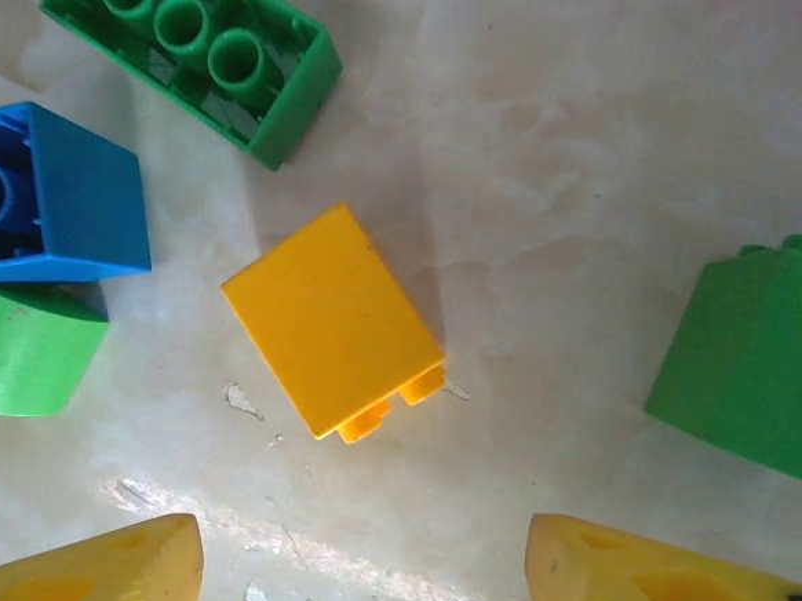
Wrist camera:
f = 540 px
[request] If I tell a helper to swap the edge green brick at (733, 365) with the long green brick at (217, 62), in which direction would they carry the edge green brick at (733, 365) across the image, right or left?
[reply] Left
[request] If this shot were displayed unmirrored, unlike a selfie preview, is the edge green brick at (733, 365) on the right or left of the long green brick at (217, 62)?
[reply] Right
[request] Scanning this photo from bottom to top, which do you reach first, the long green brick at (217, 62) or the edge green brick at (733, 365)?
[reply] The edge green brick
[request] Sweeping upward from the bottom border of the picture, would the edge green brick at (733, 365) be reached after the long green brick at (217, 62)?
[reply] No
